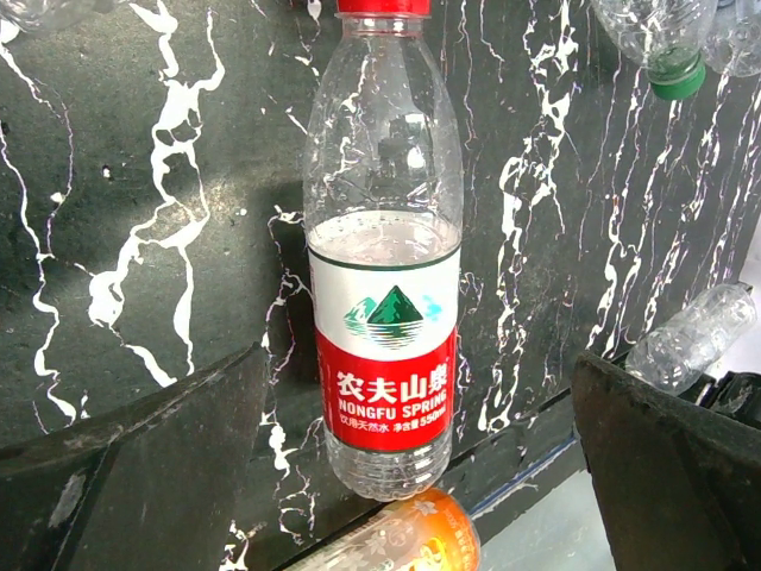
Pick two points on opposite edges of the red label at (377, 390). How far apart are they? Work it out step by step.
Actual span ≈ 5.6 cm
Edges: (324, 391), (454, 390)
Span in pixels = √((454 − 324)² + (391 − 390)²) = 130 px
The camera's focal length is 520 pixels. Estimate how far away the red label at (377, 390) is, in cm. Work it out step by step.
Depth = focal length × actual span / span in pixels = 520 × 5.6 / 130 = 22.4 cm
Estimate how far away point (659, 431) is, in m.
0.091
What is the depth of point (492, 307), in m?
0.339
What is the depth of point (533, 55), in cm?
27.9
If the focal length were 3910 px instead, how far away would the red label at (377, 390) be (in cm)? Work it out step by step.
Depth = focal length × actual span / span in pixels = 3910 × 5.6 / 130 = 168.4 cm
